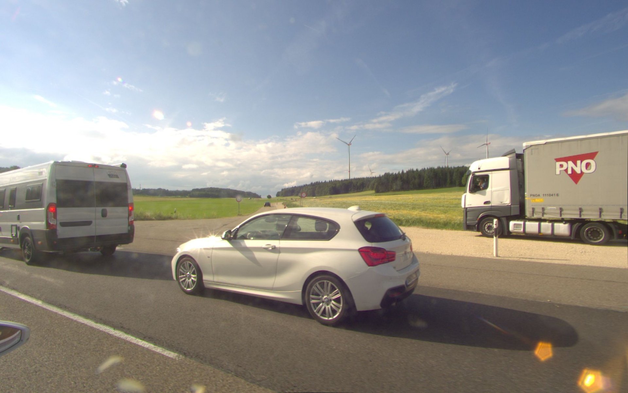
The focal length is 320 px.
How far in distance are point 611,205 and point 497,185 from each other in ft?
13.0

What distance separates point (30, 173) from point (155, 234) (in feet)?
26.0

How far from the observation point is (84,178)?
825cm

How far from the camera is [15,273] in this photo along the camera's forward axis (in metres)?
7.00

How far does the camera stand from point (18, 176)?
8703 millimetres

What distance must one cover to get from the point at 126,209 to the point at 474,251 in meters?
10.9

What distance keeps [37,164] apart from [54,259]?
8.21 feet

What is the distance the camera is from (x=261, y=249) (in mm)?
4558

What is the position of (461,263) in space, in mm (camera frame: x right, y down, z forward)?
(3803, 1505, 8293)

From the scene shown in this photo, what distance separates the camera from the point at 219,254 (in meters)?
4.99

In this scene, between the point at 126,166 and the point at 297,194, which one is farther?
the point at 297,194

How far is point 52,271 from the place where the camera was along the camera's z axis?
726 centimetres

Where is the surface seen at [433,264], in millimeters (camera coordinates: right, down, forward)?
(3023, 1503, 8152)

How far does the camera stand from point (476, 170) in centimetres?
1543

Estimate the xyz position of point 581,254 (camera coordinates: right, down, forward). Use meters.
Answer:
(8.17, 1.55, 9.84)

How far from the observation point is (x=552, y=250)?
35.6 ft

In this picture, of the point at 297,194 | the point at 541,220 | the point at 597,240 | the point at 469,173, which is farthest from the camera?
the point at 297,194

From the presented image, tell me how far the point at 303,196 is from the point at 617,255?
34304 mm

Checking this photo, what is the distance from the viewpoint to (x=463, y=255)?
32.3 ft

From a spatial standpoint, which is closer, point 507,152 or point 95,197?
point 95,197

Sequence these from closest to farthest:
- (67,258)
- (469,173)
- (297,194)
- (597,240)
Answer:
(67,258), (597,240), (469,173), (297,194)

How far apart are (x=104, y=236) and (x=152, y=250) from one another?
6.89ft

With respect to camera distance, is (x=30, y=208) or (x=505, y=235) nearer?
(x=30, y=208)
